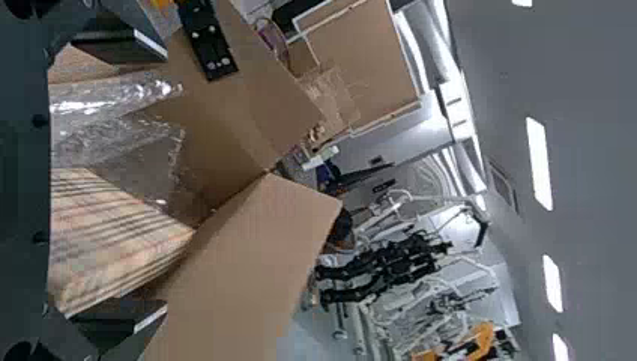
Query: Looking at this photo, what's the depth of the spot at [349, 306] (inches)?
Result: 151.5 in
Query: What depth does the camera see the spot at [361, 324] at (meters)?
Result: 4.041 m
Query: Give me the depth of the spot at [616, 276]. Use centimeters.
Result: 314.8 cm
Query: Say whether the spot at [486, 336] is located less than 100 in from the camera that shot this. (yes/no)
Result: no
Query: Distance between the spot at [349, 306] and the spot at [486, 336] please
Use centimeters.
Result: 286.9 cm
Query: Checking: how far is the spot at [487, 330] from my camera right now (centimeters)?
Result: 522.1 cm
